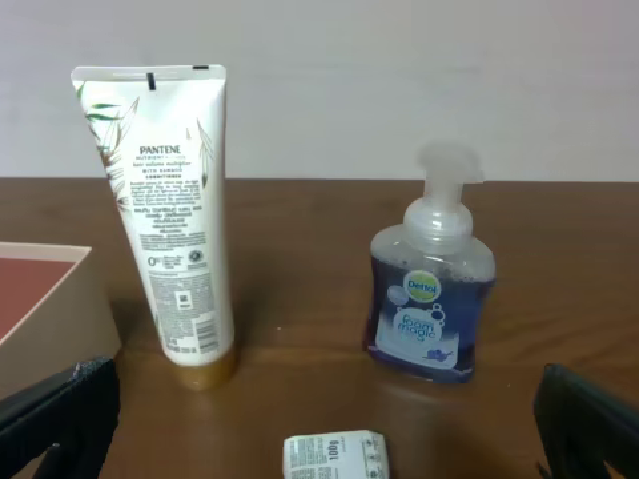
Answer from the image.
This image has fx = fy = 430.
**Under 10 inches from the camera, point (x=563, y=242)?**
nope

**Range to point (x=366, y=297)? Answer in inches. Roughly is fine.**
15

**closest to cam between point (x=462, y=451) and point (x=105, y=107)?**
point (x=105, y=107)

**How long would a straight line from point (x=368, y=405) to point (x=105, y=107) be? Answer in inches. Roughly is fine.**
9

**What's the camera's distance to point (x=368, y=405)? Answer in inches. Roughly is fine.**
12

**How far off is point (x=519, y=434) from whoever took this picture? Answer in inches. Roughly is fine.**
11

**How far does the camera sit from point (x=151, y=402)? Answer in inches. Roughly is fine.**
12

